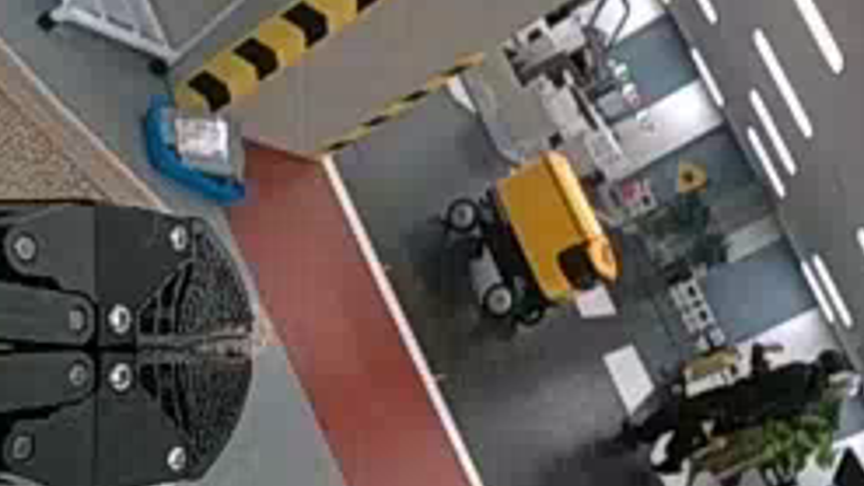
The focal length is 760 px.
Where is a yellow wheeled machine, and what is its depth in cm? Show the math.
Pixel: (540, 249)
Edge pixels: (498, 183), (561, 303)
Size in the image = √((561 − 498)² + (303 − 183)²) = 136 px
True size ≈ 74.8 cm
Distance from the camera = focal length × true size / size in the image = 760 × 74.8 / 136 = 418.0 cm
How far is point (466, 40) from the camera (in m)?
2.664
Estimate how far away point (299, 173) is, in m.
2.952
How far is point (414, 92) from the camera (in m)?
2.879
